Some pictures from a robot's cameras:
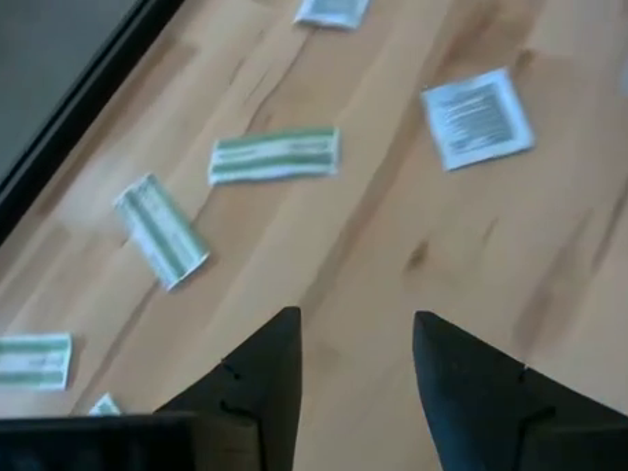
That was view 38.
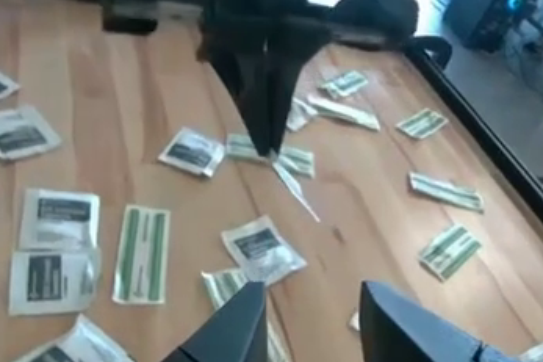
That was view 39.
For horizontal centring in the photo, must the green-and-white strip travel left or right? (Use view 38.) Right.
